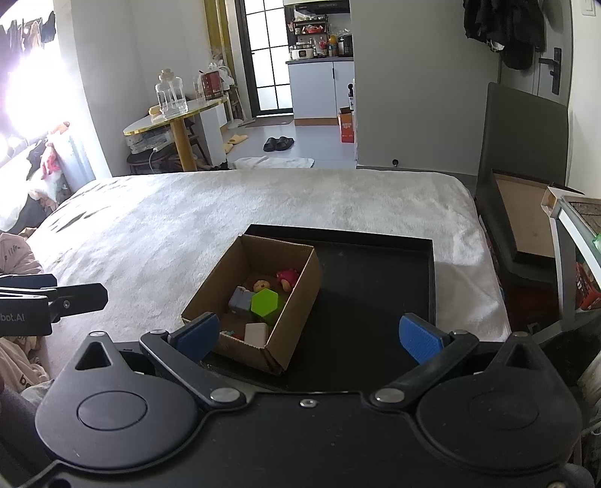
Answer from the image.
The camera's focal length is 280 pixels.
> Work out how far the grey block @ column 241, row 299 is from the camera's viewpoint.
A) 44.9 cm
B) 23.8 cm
A) 44.9 cm
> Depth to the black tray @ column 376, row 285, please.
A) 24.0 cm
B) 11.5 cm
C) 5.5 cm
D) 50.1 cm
D) 50.1 cm
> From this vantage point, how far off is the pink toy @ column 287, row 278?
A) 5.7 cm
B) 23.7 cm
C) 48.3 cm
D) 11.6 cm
C) 48.3 cm
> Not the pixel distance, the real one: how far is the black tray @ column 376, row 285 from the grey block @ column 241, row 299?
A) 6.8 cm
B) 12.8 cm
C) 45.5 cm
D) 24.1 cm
D) 24.1 cm
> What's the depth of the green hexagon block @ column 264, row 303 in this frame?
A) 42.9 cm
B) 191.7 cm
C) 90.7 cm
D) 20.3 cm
A) 42.9 cm
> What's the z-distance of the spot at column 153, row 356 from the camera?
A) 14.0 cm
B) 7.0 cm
B) 7.0 cm
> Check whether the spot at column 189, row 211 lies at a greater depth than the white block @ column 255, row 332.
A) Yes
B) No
A) Yes
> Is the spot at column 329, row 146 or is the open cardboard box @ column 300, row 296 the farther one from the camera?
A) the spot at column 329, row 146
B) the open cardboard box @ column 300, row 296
A) the spot at column 329, row 146
